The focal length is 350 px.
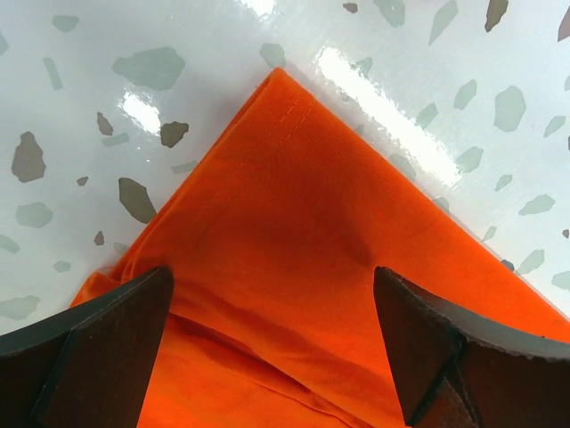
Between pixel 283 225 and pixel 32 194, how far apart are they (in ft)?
0.339

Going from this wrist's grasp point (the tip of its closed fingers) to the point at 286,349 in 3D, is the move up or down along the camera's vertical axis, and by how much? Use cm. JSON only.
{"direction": "down", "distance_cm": 4.0}

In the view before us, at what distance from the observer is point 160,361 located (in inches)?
6.47

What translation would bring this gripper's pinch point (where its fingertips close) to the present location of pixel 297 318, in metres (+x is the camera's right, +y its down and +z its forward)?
(0.012, 0.024, 0.017)

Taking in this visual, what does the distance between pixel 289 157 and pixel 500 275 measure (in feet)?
0.385

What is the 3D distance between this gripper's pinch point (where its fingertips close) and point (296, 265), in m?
0.013

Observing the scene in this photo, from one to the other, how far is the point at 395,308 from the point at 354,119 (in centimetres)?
7.2

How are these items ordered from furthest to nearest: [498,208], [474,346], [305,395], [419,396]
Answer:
[305,395]
[498,208]
[419,396]
[474,346]

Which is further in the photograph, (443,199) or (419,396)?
(443,199)

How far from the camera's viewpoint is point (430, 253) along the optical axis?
0.158m

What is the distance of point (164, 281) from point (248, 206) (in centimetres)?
4.5

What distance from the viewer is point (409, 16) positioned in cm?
12.2

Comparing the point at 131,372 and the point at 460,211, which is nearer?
the point at 131,372

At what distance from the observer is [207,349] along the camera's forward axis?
0.543ft

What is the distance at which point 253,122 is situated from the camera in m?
0.132

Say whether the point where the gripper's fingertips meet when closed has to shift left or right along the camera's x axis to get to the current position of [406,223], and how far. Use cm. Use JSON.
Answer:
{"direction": "right", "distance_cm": 5.9}

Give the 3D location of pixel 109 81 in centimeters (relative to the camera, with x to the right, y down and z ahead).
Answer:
(-6.6, -4.9, 12.5)

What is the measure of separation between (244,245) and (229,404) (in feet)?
0.294

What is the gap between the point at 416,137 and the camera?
14.0cm

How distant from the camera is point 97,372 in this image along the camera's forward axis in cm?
8.9

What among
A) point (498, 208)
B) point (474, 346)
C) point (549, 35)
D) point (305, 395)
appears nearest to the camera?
point (474, 346)

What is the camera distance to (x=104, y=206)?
14.4cm

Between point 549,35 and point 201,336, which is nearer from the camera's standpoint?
point 549,35

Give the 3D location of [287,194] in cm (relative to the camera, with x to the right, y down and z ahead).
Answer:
(-0.1, -0.9, 14.3)

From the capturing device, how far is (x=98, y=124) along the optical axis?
13.0 cm

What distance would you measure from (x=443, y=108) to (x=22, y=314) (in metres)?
0.209

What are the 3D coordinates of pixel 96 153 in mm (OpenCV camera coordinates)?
(-76, -25, 135)
